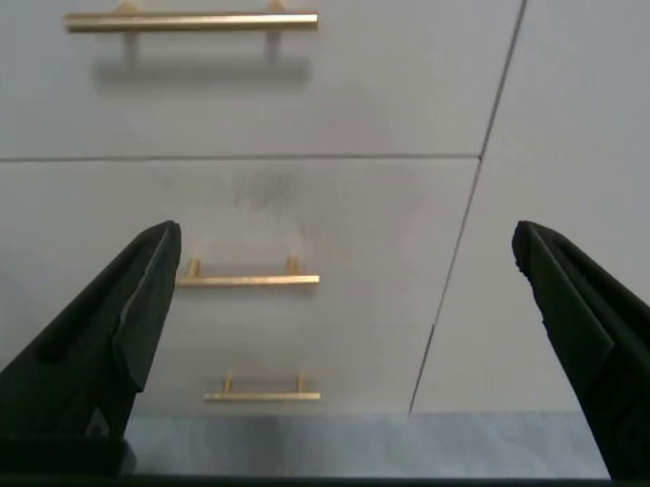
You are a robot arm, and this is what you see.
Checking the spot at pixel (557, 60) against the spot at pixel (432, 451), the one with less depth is the spot at pixel (557, 60).
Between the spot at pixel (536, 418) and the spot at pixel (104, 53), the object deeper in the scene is the spot at pixel (536, 418).
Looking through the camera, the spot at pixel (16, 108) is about 31.4 cm away.
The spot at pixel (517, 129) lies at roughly 36.0 cm from the camera.
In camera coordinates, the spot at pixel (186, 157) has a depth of 35.7 cm.
